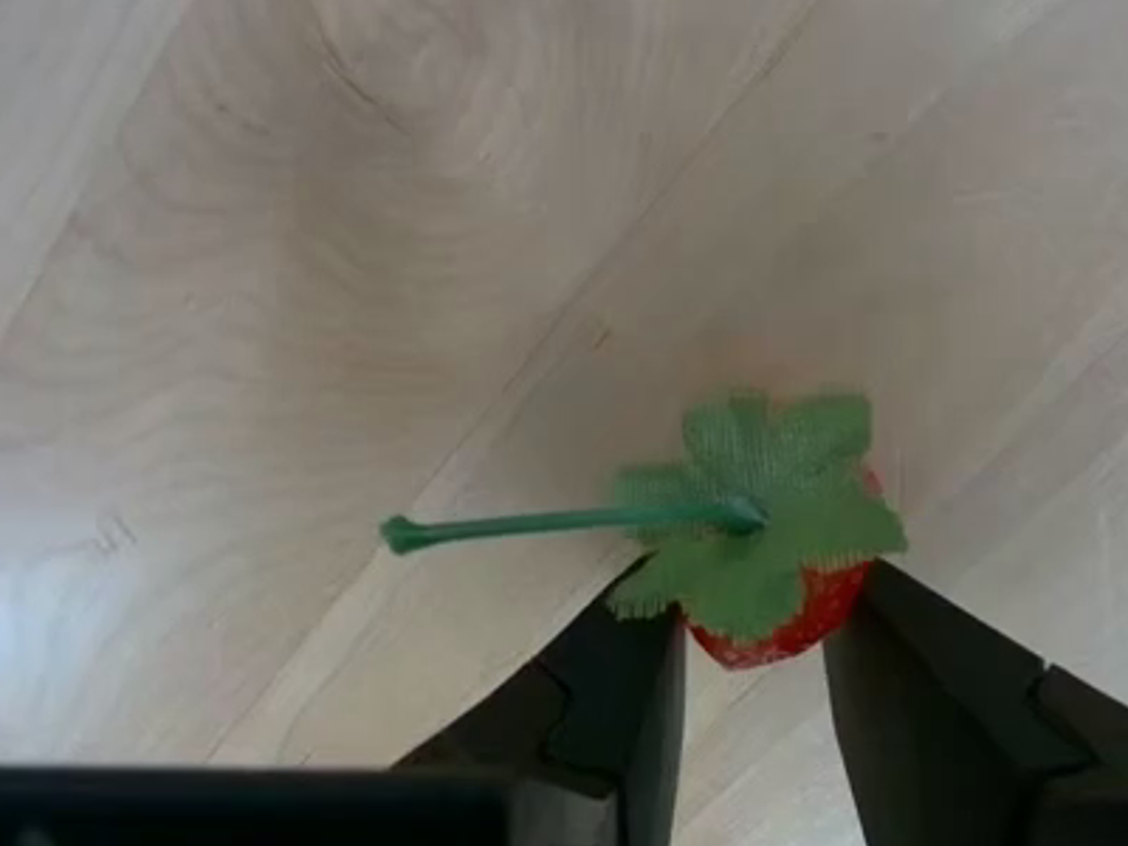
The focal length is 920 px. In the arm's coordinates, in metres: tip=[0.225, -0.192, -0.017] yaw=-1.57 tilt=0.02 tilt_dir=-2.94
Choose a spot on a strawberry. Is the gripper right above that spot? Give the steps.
Strawberry: at (779, 593)
Spot straight below the gripper: (729, 584)
Gap right in the picture ≈ 0.004 m
Gap up in the picture ≈ 0.007 m
Picture right, in the arm's axes = (cos(yaw), sin(yaw)) = (cos(-1.57), sin(-1.57)) = (0.001, -1.000)
Picture up, in the arm's axes = (-sin(yaw), cos(yaw)) = (1.000, 0.001)
Move = gap right × picture right + gap up × picture up = 0.004 × (0.001, -1.000) + 0.007 × (1.000, 0.001) = (0.007, -0.004) m
Goal = tip + move = (0.225, -0.192) + (0.007, -0.004) = (0.232, -0.196) m
Length of the move = √(0.007² + (-0.004)²) = 0.008 m
Lined up (within 0.02 m)? 0.008 < 0.02, so yes
